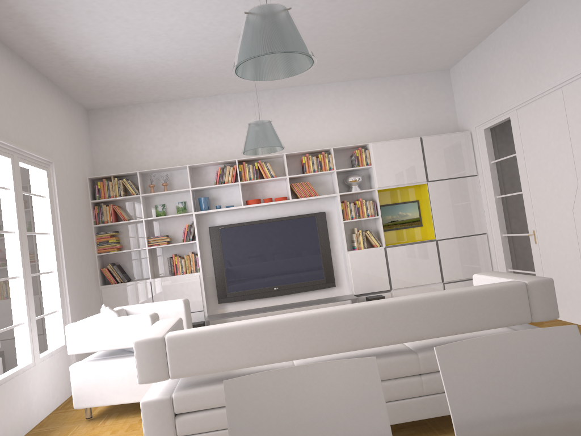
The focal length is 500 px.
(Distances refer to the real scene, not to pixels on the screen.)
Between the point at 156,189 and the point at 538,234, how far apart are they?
4.96 metres

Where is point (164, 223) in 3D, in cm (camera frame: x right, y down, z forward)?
(-176, 22, 705)

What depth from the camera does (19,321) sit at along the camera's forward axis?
4.42 meters

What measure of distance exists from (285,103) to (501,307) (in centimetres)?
497

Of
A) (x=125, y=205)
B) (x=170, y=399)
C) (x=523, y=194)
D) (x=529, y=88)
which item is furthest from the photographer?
(x=125, y=205)

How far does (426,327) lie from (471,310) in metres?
0.31

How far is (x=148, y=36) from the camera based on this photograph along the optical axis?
5.02 m

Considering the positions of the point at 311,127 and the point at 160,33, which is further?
the point at 311,127

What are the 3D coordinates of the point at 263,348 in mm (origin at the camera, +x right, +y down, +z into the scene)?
(-160, 841, 2995)

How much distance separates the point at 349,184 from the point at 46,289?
4041 mm

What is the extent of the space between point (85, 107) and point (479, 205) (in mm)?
5693

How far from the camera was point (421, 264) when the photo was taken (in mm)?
6984

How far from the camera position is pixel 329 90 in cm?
746

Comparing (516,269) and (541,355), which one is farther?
(516,269)

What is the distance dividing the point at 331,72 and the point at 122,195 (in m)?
3.32

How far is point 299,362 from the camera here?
323cm

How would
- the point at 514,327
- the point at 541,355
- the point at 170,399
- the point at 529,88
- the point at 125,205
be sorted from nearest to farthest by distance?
the point at 541,355 < the point at 170,399 < the point at 514,327 < the point at 529,88 < the point at 125,205

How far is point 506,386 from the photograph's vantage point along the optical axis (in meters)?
1.56

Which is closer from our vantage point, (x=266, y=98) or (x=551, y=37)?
(x=551, y=37)

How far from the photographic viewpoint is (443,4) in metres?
5.23

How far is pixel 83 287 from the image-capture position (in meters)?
6.04

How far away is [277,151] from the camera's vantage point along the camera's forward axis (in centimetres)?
543

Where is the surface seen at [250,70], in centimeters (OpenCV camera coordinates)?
(-23, -79, 289)
